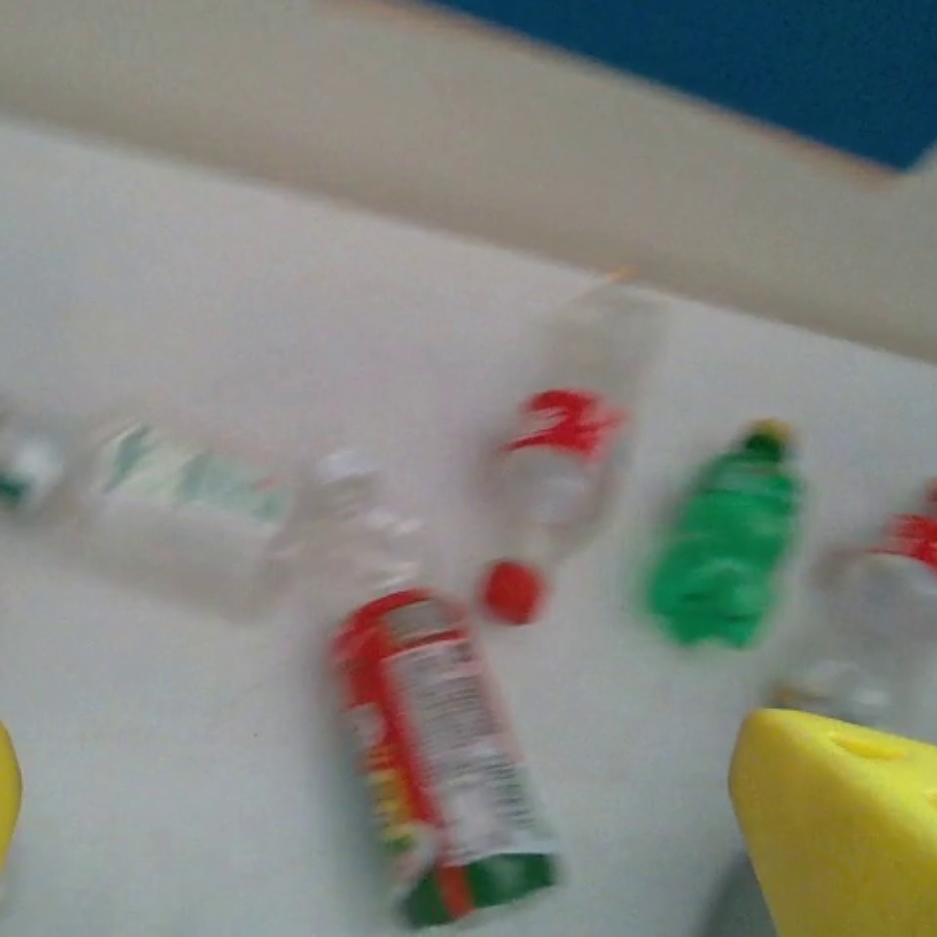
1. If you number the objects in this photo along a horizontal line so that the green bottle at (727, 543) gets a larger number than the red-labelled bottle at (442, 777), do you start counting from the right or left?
left
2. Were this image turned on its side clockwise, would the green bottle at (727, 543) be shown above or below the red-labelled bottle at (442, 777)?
below
